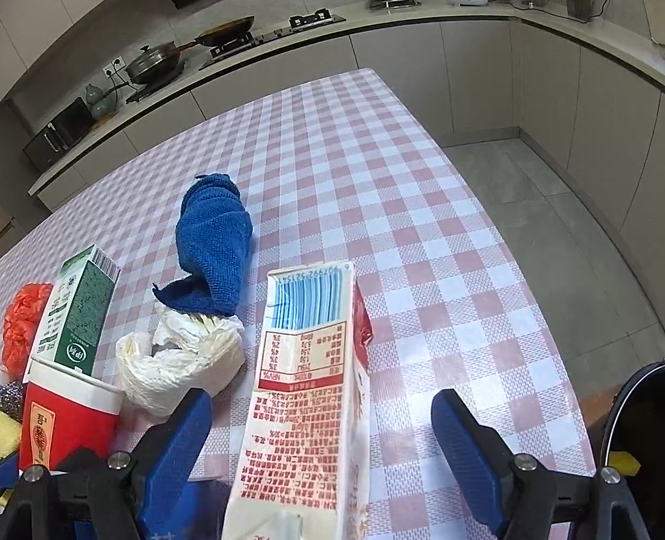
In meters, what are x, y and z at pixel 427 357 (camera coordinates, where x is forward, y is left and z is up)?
(0.145, -0.044, -0.040)

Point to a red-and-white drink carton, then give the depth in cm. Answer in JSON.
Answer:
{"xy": [306, 407], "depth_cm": 9.4}

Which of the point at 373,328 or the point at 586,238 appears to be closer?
the point at 373,328

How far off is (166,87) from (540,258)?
1.903 m

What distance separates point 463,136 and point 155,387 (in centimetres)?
194.6

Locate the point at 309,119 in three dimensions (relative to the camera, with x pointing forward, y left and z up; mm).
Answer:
(347, 24, 172)

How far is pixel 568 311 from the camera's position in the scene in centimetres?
98.0

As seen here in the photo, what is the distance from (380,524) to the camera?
102 mm

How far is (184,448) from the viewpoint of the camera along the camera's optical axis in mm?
81

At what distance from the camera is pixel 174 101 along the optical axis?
52.75 inches

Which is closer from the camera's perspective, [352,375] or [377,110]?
[352,375]

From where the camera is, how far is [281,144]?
12.63 inches

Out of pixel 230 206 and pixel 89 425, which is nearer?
pixel 89 425

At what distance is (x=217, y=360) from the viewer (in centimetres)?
14.3

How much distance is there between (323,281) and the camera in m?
0.124

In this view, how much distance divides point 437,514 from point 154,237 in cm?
30.9

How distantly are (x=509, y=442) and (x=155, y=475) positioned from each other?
129 mm

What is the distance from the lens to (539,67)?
113.4cm
